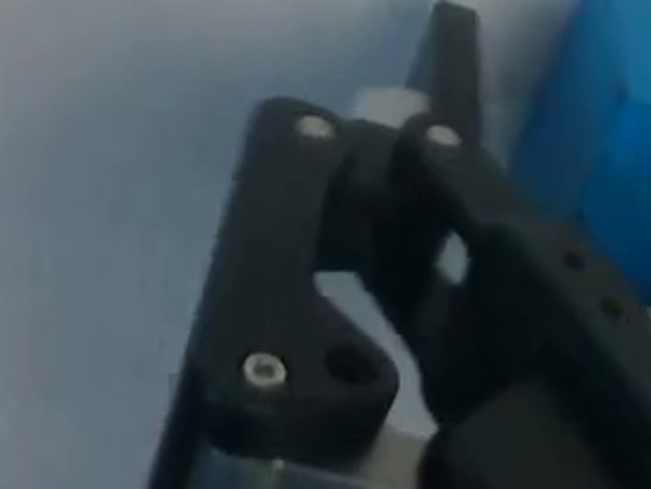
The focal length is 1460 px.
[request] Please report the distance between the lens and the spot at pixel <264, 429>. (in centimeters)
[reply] Relative to the camera, the spot at pixel <264, 429> sits at a depth of 14.8 cm.
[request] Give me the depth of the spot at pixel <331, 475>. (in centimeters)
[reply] The estimated depth of the spot at pixel <331, 475> from the camera is 15.0 cm.
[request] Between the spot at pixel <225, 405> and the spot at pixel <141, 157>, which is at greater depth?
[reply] Between the spot at pixel <225, 405> and the spot at pixel <141, 157>, the object deeper in the scene is the spot at pixel <141, 157>.
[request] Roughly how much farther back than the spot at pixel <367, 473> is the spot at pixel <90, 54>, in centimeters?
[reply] Measured from the camera, the spot at pixel <90, 54> sits behind the spot at pixel <367, 473> by 11.8 cm.
